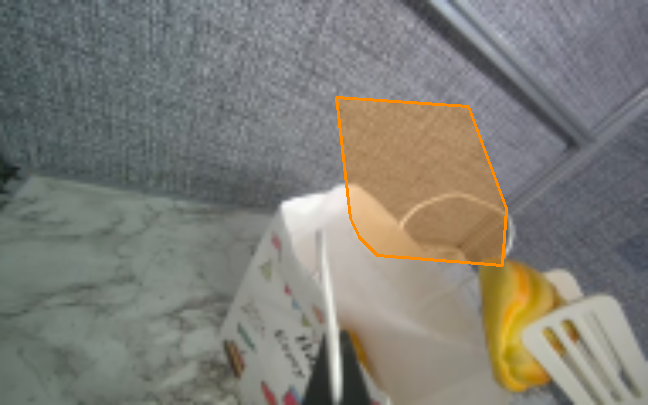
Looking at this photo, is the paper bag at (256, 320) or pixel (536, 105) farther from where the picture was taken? pixel (536, 105)
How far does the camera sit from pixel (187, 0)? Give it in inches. 12.4 in
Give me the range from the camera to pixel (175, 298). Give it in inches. 13.8 in
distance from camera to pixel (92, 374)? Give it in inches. 10.5 in
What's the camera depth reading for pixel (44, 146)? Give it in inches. 15.3 in
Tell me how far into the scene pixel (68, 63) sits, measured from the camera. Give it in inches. 13.1 in
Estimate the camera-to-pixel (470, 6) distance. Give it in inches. 13.7 in
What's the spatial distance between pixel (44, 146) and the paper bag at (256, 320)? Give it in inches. 17.3 in
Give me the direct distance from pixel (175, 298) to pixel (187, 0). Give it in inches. 14.8 in
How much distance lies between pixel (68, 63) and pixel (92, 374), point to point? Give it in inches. 14.5 in
